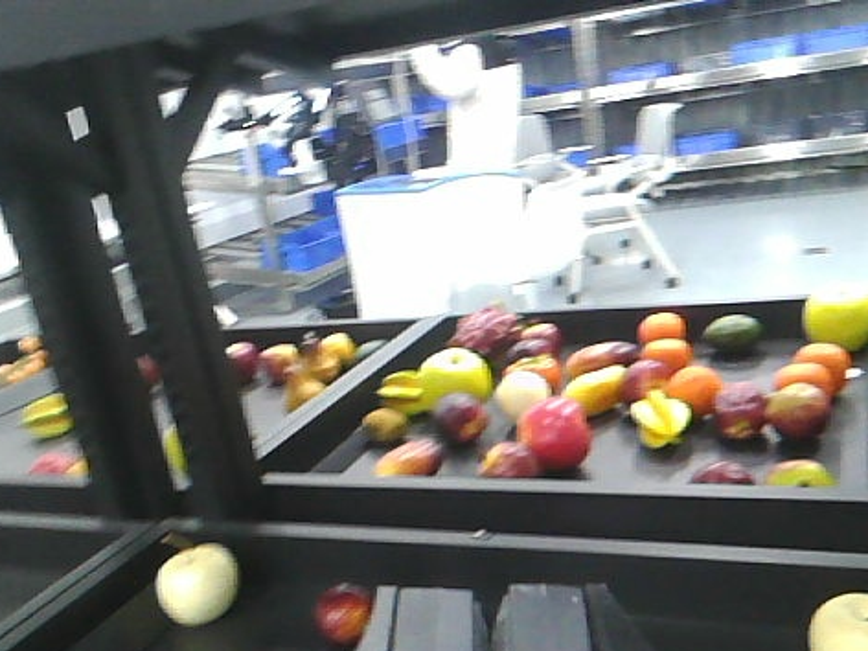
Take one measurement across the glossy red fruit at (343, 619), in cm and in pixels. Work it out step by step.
Physical size ≈ 5.8 cm
Edges: (343, 583), (343, 644)
Size in pixels = 644 − 583 = 61 px
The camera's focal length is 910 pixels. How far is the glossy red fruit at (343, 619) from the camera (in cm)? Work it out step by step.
Depth = focal length × physical size ÷ size in pixels = 910 × 5.8 ÷ 61 = 86.5 cm
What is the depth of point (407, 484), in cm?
105.6
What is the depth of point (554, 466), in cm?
114.5
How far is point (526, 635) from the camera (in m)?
0.106
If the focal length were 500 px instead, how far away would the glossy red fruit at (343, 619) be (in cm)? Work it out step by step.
Depth = focal length × physical size ÷ size in pixels = 500 × 5.8 ÷ 61 = 47.5 cm
